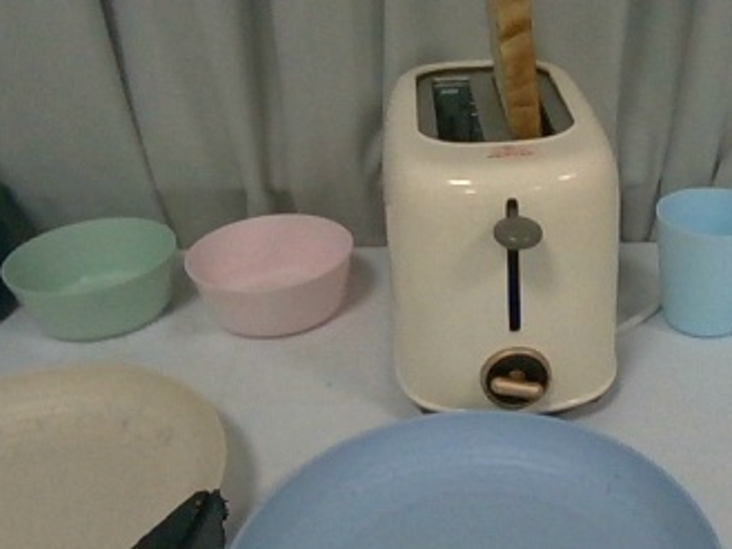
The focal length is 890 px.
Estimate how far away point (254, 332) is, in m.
0.61
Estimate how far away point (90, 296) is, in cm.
59.5
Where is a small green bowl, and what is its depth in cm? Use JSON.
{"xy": [56, 270], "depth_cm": 65.8}
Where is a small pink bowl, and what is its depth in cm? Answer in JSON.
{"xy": [259, 252], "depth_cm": 67.1}
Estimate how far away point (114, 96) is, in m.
0.65
